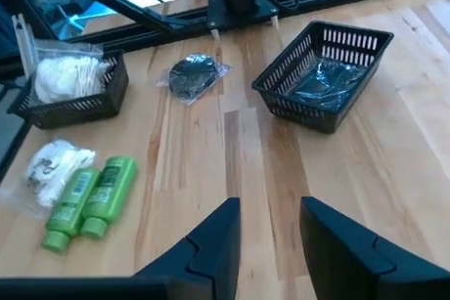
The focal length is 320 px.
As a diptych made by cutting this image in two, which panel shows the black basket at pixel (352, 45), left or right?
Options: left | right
right
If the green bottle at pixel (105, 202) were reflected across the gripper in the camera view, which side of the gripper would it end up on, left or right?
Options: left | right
right
